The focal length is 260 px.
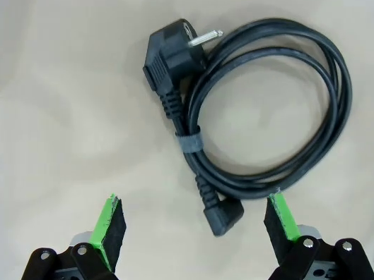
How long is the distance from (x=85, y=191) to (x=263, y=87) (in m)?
0.17

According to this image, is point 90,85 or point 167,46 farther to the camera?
point 90,85

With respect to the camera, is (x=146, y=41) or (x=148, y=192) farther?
(x=148, y=192)

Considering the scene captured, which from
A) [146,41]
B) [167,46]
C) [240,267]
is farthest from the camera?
[240,267]

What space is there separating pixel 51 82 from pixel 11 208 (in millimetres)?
143

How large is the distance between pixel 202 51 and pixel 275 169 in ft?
0.40

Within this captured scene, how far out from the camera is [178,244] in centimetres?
24.8

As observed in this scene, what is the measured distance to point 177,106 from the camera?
17.4 cm

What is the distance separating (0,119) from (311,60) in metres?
0.26

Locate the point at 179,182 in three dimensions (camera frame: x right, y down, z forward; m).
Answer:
(-0.007, 0.036, 0.218)

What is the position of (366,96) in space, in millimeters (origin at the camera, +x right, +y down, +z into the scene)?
(176, -42, 206)

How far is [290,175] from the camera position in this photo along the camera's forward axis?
218 millimetres

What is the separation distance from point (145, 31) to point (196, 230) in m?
0.18

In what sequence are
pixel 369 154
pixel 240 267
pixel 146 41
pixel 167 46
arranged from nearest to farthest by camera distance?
pixel 167 46 < pixel 146 41 < pixel 369 154 < pixel 240 267

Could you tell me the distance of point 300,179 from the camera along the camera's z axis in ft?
0.73

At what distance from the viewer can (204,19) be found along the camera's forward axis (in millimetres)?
169

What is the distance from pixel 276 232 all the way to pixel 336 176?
16.3 cm

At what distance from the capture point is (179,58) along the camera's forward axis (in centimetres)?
15.0

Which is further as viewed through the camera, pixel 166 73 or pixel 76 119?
pixel 76 119

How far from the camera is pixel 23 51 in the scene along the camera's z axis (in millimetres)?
161

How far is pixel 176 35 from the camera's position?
146mm

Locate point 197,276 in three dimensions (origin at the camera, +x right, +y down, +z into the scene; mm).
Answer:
(11, 162, 273)

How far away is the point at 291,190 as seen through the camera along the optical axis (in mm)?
237
